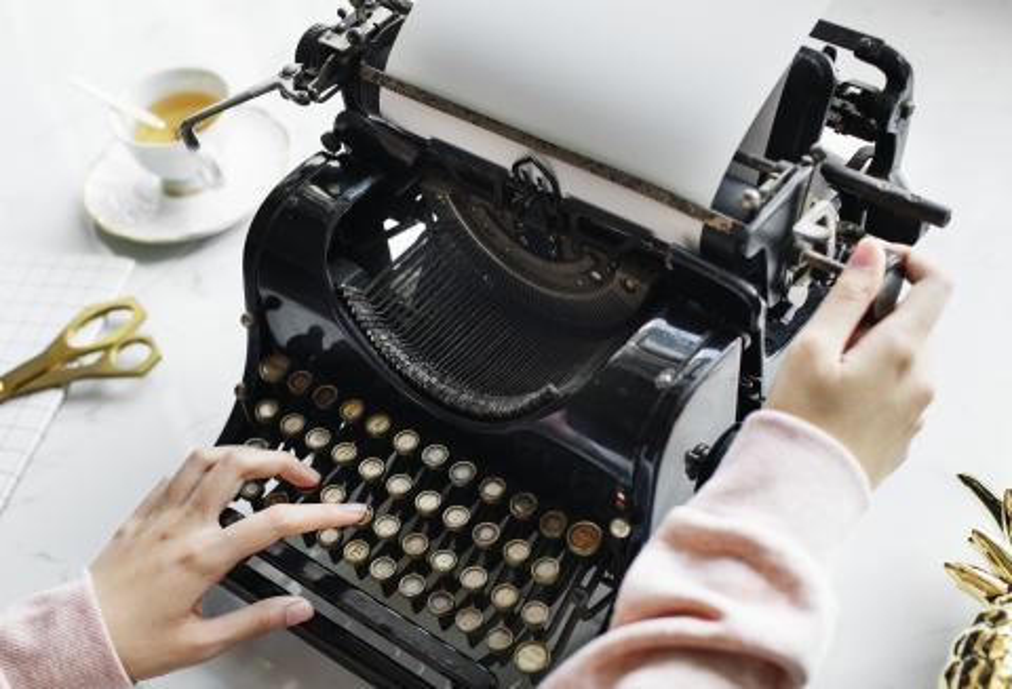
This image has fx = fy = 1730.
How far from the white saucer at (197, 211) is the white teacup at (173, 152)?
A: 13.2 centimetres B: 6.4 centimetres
B
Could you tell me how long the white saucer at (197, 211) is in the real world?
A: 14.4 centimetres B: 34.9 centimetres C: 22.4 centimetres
A
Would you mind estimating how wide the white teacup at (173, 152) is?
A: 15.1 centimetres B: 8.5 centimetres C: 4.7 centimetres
B
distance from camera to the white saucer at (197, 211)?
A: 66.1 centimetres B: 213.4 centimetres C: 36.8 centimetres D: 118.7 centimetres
D
